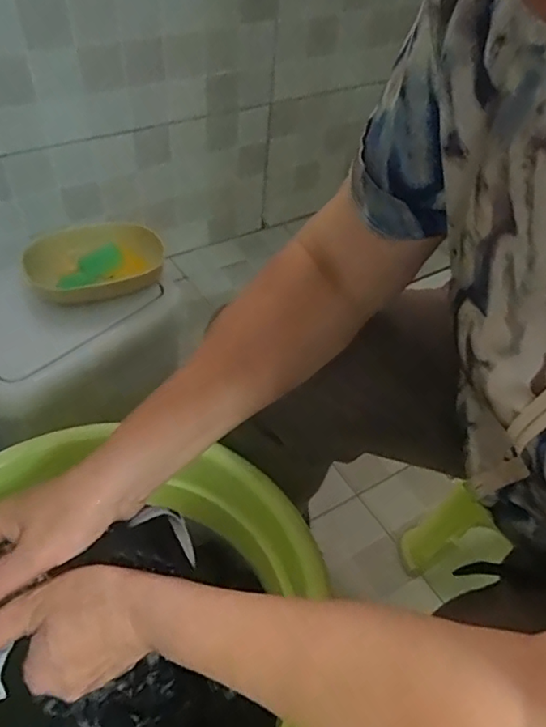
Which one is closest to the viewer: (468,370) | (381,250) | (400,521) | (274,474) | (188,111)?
(468,370)

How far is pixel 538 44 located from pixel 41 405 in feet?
1.64

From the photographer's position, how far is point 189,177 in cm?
111.8

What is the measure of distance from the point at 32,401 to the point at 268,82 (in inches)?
33.62

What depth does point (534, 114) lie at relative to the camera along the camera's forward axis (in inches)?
9.91

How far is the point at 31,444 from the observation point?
0.51 metres

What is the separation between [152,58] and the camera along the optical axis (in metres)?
0.93

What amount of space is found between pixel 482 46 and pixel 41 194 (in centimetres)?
91.4

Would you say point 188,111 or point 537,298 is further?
point 188,111

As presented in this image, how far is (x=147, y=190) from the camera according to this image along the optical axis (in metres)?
1.09

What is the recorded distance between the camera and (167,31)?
91.9 centimetres

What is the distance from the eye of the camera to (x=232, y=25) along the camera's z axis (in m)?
0.97

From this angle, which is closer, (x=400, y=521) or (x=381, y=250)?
(x=381, y=250)

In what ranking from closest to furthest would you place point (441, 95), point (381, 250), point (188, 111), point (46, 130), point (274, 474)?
point (441, 95) → point (381, 250) → point (274, 474) → point (46, 130) → point (188, 111)

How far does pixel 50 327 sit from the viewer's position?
0.56 meters

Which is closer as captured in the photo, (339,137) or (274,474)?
(274,474)

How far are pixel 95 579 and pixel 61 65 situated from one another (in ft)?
2.91

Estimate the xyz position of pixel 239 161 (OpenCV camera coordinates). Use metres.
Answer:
(-0.070, -0.424, 1.165)

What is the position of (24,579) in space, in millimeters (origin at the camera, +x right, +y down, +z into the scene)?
(-153, 133, 343)

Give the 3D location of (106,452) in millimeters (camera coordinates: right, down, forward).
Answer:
(-107, 57, 357)

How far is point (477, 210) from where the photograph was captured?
0.978ft

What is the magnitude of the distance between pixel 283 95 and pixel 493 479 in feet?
3.29

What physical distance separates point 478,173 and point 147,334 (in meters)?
0.40
